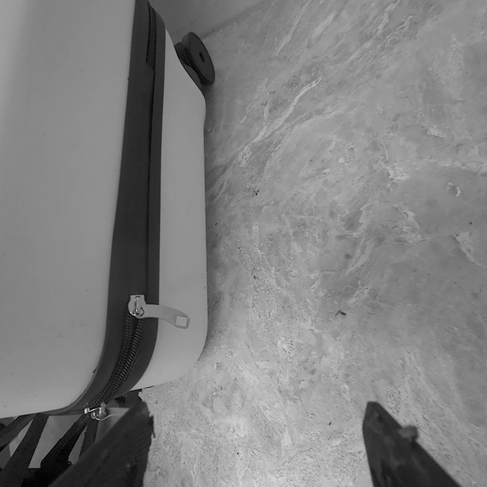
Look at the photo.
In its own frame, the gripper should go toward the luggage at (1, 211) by 123 millimetres left and 47 millimetres up.
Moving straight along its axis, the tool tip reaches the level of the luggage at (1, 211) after 73 millimetres.
